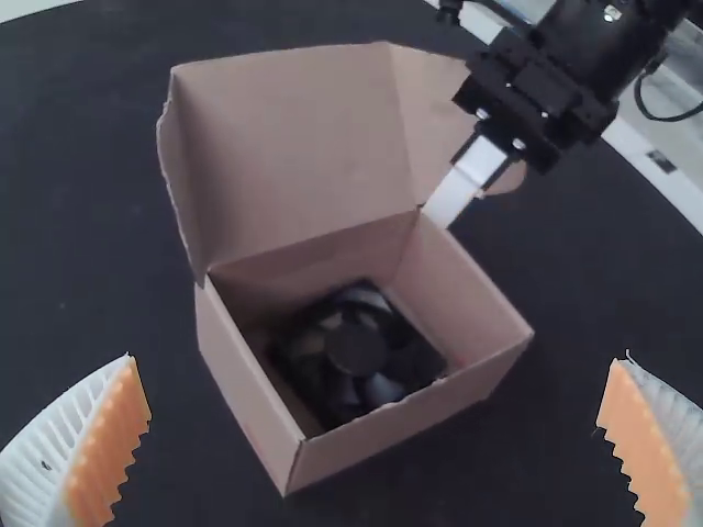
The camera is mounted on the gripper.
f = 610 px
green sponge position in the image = No green sponge visible.
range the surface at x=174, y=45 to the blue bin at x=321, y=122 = Blue bin not visible.
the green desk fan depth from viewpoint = No green desk fan visible.
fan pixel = x=354, y=354
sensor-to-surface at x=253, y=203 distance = 362 millimetres.
